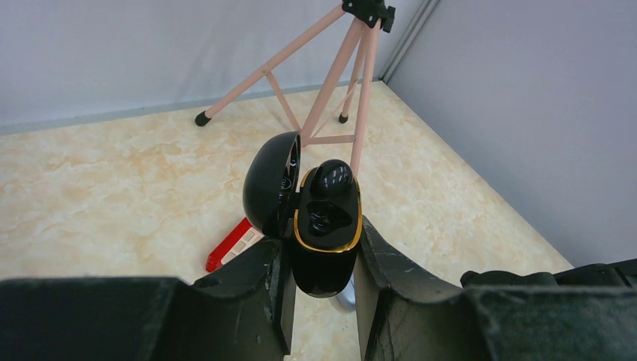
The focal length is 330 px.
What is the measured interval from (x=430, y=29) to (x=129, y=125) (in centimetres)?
75.6

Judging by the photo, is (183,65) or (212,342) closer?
(212,342)

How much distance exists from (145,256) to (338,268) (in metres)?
0.36

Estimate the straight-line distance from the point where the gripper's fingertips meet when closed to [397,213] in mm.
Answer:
480

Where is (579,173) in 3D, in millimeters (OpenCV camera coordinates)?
(575, -16, 721)

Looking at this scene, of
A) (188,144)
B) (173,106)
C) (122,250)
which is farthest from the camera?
(173,106)

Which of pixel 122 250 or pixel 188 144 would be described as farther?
pixel 188 144

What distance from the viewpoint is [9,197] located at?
1.206 ft

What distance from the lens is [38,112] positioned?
44.1cm

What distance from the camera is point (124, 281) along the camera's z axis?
0.04 meters

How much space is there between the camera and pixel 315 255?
98 mm

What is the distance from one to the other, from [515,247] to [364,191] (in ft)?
1.18

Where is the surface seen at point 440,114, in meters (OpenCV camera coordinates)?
(0.328, -0.185, 0.910)

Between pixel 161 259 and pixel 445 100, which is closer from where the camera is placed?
pixel 161 259

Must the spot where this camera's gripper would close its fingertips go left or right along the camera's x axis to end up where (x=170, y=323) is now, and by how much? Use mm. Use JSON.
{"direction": "left", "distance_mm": 16}

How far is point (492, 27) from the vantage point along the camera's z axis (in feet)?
2.48

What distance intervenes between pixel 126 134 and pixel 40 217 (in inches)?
6.44

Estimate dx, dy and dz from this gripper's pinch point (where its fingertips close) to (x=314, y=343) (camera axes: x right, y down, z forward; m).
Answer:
(-0.012, 0.181, 0.248)

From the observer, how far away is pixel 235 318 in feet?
0.16

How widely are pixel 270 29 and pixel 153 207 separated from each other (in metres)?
0.39

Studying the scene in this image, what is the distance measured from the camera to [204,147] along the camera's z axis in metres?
0.53

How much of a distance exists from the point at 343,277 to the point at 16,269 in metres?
0.40

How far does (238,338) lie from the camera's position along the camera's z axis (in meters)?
0.06

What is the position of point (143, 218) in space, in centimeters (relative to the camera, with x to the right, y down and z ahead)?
(-23.0, 4.9, 41.3)

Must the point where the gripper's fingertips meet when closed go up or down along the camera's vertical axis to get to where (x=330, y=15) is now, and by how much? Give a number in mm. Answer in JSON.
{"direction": "up", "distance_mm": 235}

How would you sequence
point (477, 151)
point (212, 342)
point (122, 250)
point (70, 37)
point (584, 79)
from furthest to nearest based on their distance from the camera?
1. point (477, 151)
2. point (584, 79)
3. point (70, 37)
4. point (122, 250)
5. point (212, 342)

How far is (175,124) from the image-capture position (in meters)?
0.53
